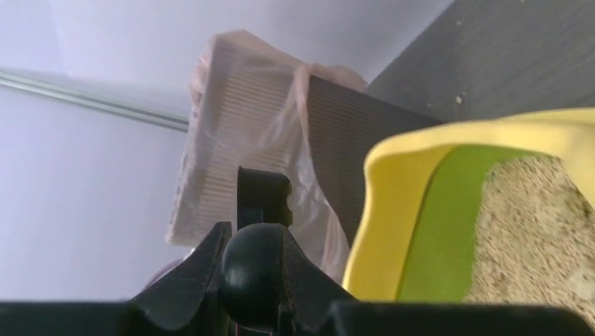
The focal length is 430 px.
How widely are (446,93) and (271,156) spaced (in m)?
0.264

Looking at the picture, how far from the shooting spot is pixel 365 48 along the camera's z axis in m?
0.756

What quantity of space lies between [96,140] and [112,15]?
36.6 centimetres

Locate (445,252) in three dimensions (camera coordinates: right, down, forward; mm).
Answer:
(136, 79, 405)

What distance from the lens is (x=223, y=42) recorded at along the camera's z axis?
0.458 meters

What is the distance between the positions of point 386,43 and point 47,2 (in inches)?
23.53

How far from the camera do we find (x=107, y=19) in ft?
2.448

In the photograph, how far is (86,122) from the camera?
39.30 inches

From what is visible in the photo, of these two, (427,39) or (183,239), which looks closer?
(183,239)

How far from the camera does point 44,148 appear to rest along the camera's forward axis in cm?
94.6

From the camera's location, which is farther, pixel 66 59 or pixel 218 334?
pixel 66 59

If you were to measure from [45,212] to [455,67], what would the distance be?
871 millimetres

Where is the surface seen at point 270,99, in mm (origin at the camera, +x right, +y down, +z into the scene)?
(-28, -70, 441)

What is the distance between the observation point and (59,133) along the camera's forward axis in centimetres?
96.8

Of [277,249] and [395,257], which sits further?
[395,257]

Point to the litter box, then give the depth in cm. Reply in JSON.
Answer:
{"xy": [406, 183], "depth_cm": 37.4}

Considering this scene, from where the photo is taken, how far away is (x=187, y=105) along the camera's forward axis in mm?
1017

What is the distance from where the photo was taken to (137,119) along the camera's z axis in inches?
40.97
